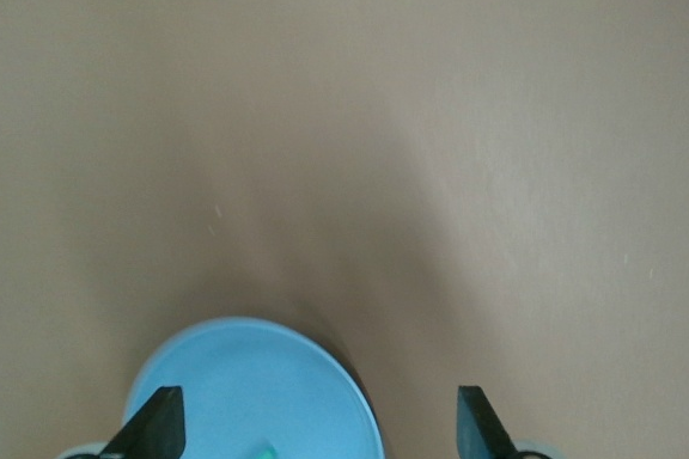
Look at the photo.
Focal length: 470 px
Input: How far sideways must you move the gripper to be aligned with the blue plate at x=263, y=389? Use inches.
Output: For the blue plate at x=263, y=389: 2.2 inches left.
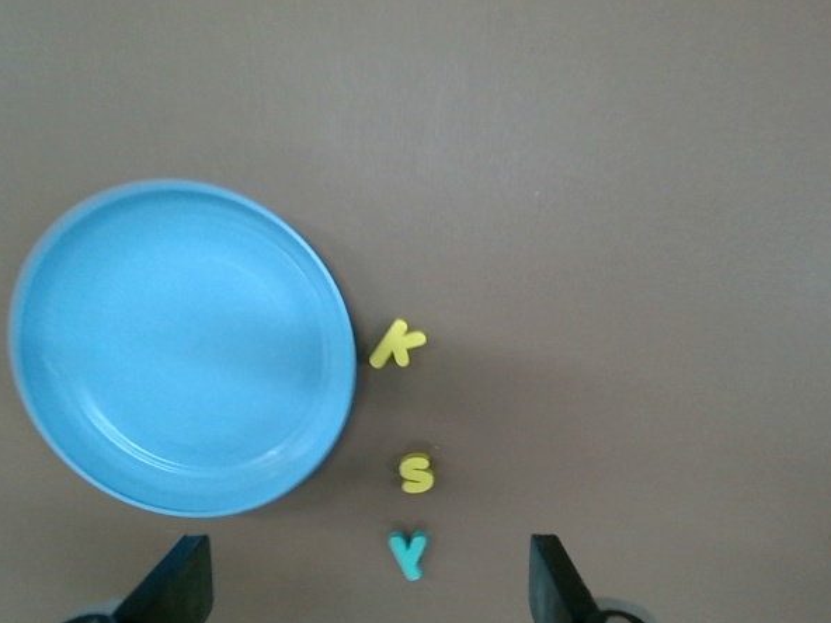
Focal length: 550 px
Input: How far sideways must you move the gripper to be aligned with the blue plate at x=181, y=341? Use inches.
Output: For the blue plate at x=181, y=341: 5.0 inches left.
